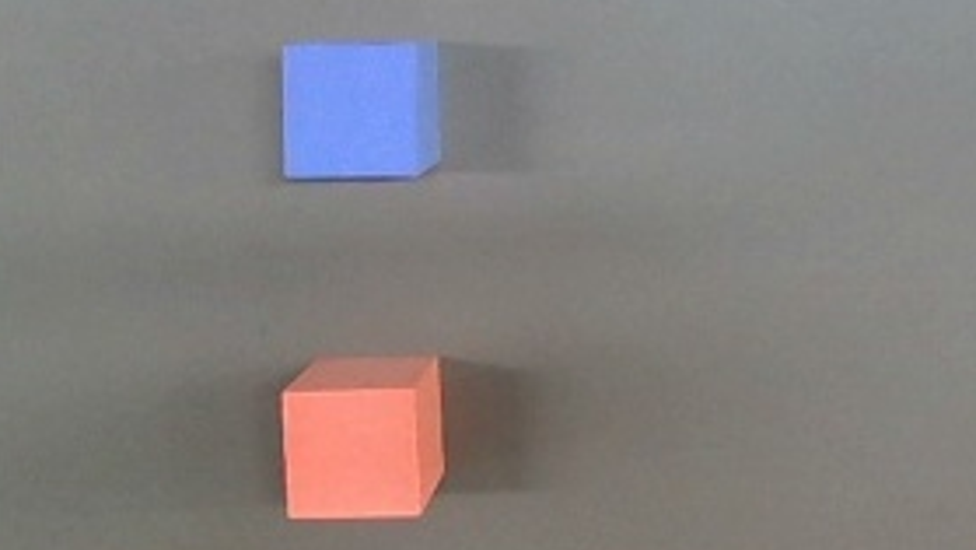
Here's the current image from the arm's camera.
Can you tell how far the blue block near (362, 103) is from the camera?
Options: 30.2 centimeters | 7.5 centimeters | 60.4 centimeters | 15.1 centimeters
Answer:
60.4 centimeters
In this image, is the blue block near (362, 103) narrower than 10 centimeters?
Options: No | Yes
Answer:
Yes
